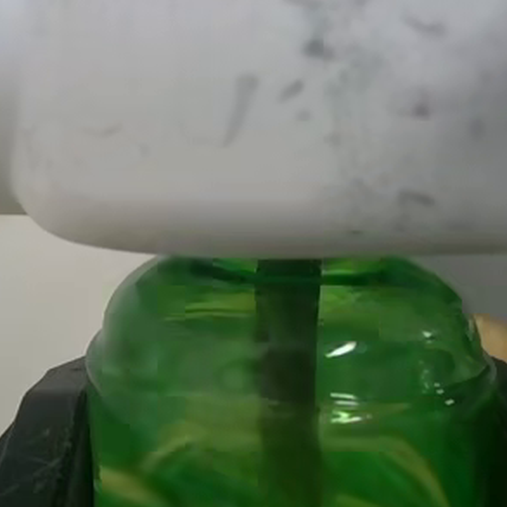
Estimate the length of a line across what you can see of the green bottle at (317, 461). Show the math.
Physical span ≈ 3.8 cm
Endpoints: (95, 460), (484, 463)
Span in pixels = sqrt((484 - 95)^2 + (463 - 460)^2) = 389 px
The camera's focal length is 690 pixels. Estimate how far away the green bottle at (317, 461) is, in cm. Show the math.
Distance = focal length * physical span / span in pixels = 690 * 3.8 / 389 = 6.7 cm
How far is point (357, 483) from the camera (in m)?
0.06
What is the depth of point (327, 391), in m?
0.06
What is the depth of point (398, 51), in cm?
4.8
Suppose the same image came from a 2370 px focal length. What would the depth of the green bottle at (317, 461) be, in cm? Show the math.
Distance = focal length * physical span / span in pixels = 2370 * 3.8 / 389 = 23.2 cm
